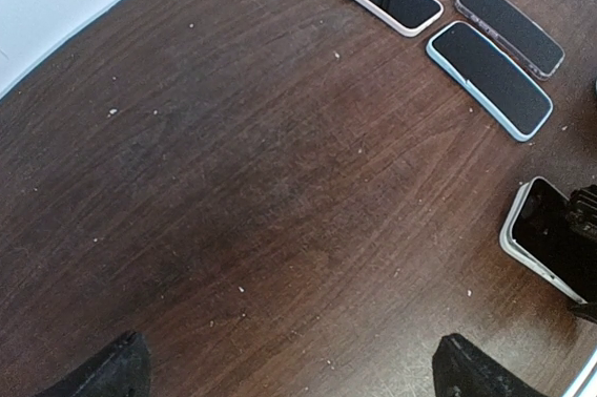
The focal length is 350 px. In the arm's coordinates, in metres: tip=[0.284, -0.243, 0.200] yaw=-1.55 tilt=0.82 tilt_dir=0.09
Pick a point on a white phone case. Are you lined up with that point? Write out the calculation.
White phone case: pixel (409, 33)
Spot straight below the gripper: (307, 331)
Error right in the image ≈ 0.117 m
Error up in the image ≈ 0.300 m
Image right, in the arm's axes = (cos(yaw), sin(yaw)) = (cos(-1.55), sin(-1.55)) = (0.021, -1.000)
Image up, in the arm's axes = (-sin(yaw), cos(yaw)) = (1.000, 0.021)
Move = error right * image right + error up * image up = 0.117 * (0.021, -1.000) + 0.300 * (1.000, 0.021) = (0.302, -0.111) m
Target = tip + move = (0.284, -0.243) + (0.302, -0.111) = (0.586, -0.354) m
Distance to move = sqrt(0.302^2 + (-0.111)^2) = 0.322 m
Lined up (within 0.02 m)? 0.322 >= 0.02, so no
